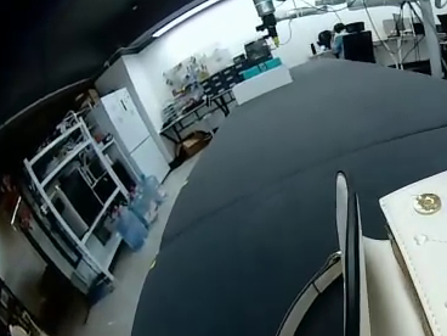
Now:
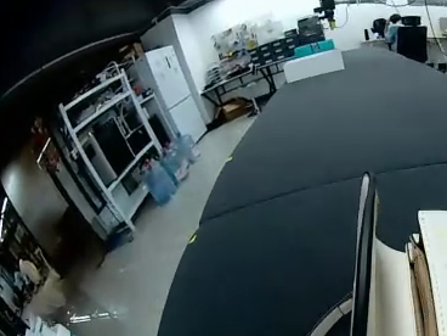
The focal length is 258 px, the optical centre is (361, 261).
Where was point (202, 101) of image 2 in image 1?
[161, 140]
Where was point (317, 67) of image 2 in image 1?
[266, 84]
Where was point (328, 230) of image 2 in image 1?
[283, 222]
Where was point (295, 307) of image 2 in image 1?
[256, 306]
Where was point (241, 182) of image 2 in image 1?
[197, 199]
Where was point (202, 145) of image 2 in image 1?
[167, 184]
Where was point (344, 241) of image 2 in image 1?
[300, 229]
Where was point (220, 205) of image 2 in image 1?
[179, 225]
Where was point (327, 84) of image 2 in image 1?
[276, 97]
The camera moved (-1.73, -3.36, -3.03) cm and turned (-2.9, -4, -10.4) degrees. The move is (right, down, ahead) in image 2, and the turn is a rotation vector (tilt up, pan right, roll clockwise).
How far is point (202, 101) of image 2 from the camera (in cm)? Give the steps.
Same point in image 1: (161, 140)
Lens distortion: too large to triangulate
Estimated depth ≈ 372.7 cm
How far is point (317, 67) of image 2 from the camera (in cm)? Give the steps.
Same point in image 1: (266, 84)
Lens distortion: too large to triangulate
Estimated depth ≈ 108.5 cm
